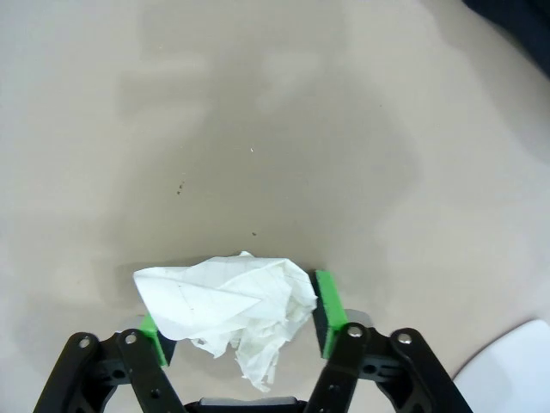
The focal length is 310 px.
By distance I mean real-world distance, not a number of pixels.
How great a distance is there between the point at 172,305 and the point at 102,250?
0.169 feet

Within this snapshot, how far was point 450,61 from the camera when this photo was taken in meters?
0.11

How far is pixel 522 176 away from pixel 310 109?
134 millimetres

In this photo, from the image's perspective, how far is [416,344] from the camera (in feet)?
0.30

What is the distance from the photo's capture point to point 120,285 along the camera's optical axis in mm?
136

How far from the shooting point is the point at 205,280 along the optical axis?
111mm

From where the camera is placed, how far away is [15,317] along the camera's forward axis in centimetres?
13.9

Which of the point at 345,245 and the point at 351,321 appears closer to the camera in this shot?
the point at 351,321

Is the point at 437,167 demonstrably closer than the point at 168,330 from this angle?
No

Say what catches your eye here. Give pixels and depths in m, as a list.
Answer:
- table (258, 129): 0.115 m
- crumpled paper (228, 305): 0.108 m

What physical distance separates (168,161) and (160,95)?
0.085 feet

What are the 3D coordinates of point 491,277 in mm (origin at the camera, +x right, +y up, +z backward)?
(143, -41, -169)

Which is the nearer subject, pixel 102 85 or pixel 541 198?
pixel 102 85

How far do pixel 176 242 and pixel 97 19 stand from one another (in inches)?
3.88

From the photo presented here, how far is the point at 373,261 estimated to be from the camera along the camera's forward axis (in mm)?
148

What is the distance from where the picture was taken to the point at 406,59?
4.27 inches

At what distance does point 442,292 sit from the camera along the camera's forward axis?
165 mm

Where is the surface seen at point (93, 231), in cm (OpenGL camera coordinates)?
(-8.1, -0.8, -12.3)
